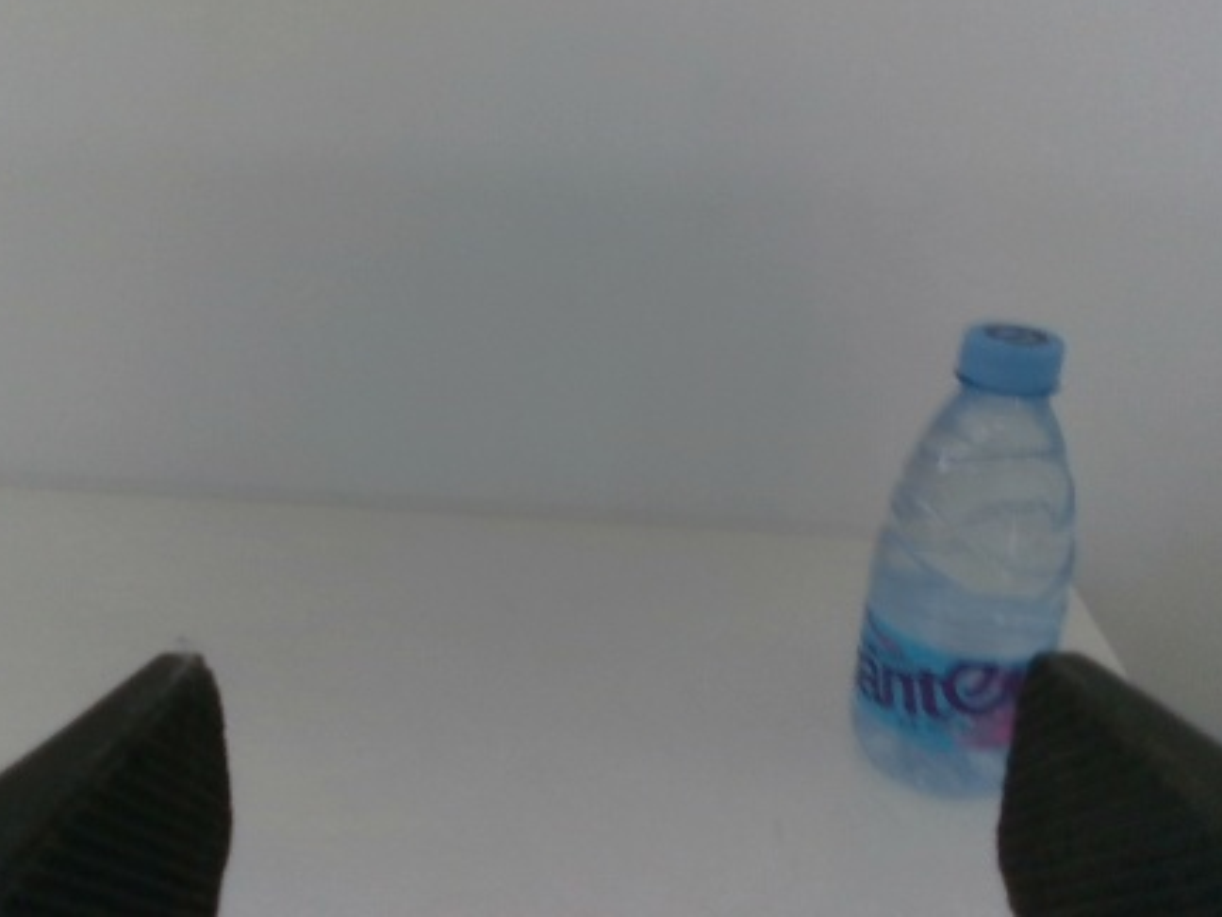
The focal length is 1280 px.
Prompt: What's the distance to the bottle from the camera position? Tell me briefly.
Response: Close to 41.8 cm.

Prompt: Could you tell me how long the bottle is in the real world? Answer in a sentence.
Response: That's around 16.5 cm.

